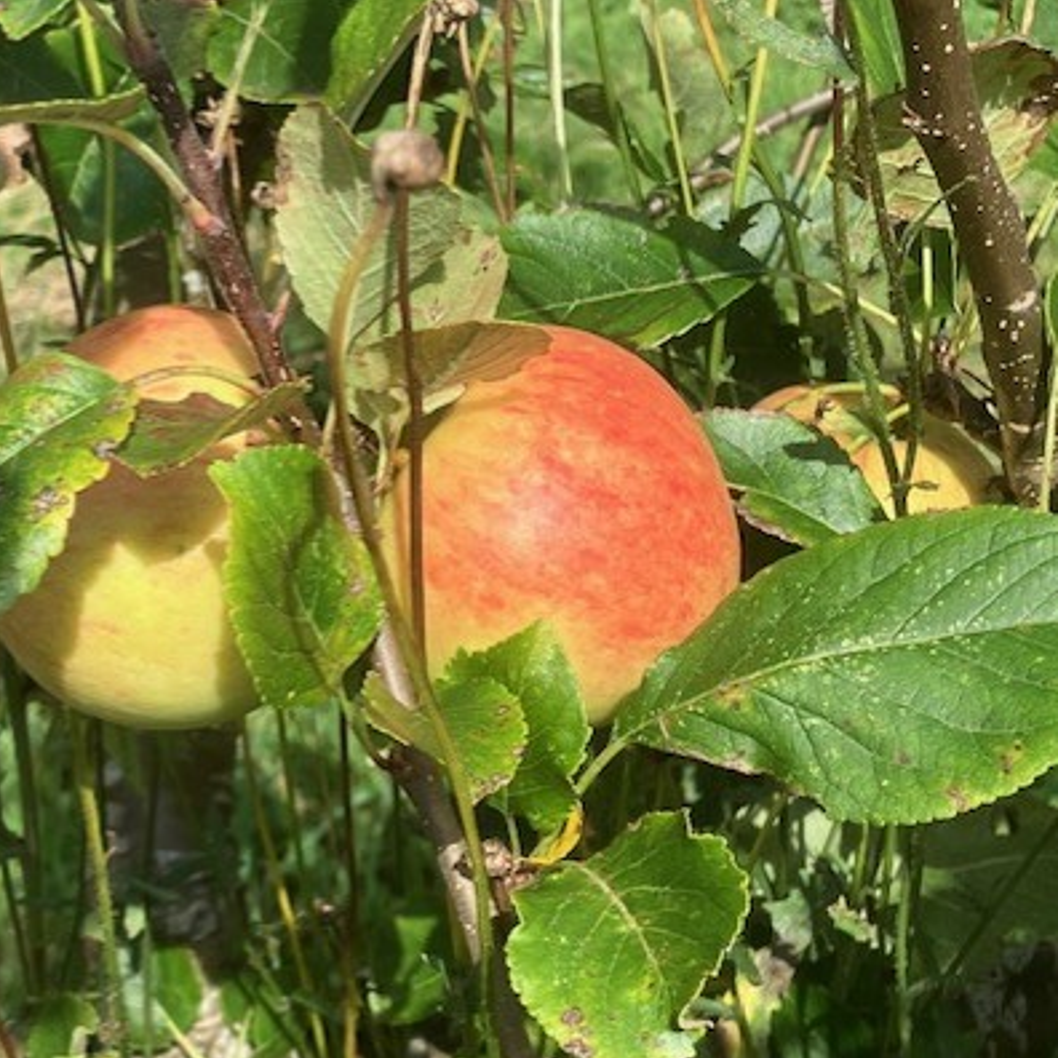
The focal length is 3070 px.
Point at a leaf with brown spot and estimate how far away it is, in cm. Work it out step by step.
Pixel: (626, 944)
Opposite edges: (567, 1051), (690, 832)
Span in the image = √((690 - 567)² + (1051 - 832)²) = 251 px
Physical span ≈ 4.3 cm
Distance = focal length × physical span / span in the image = 3070 × 4.3 / 251 = 52.6 cm
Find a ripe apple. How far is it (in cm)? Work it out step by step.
Pixel: (145, 551)
Opposite edges: (124, 722), (183, 305)
Span in the image = √((183 - 124)² + (722 - 305)²) = 421 px
Physical span ≈ 7.9 cm
Distance = focal length × physical span / span in the image = 3070 × 7.9 / 421 = 57.6 cm
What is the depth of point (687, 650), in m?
0.566
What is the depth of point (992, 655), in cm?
54.2
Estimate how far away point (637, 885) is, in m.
0.544
